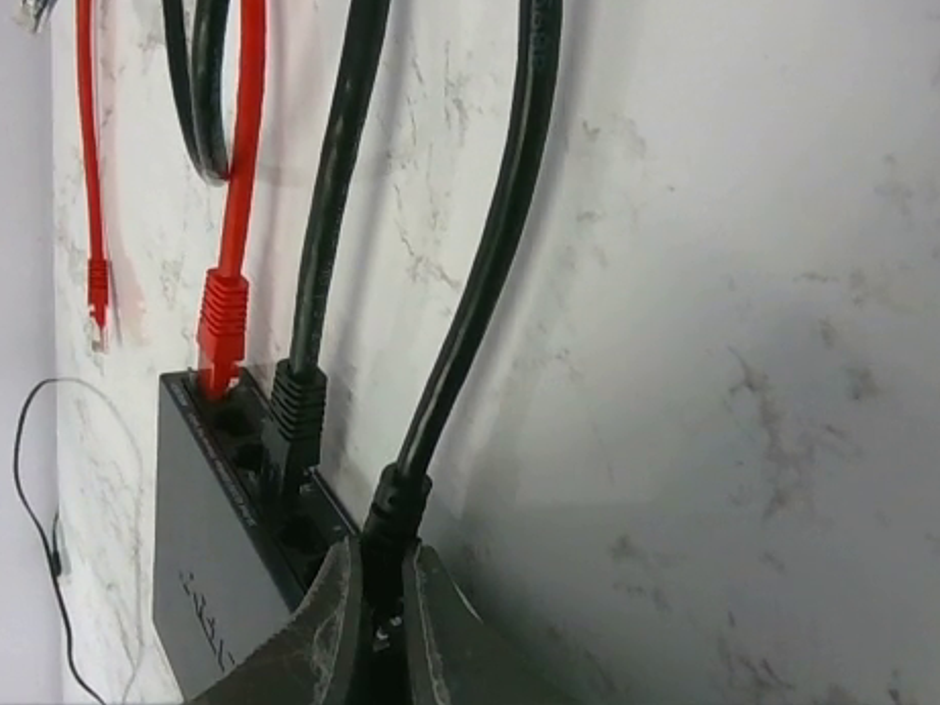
[INFO] lateral correction for the red plug at x=223, y=324: left
[INFO] the red plug at x=223, y=324 along-axis distance ahead of gripper (m): 0.076
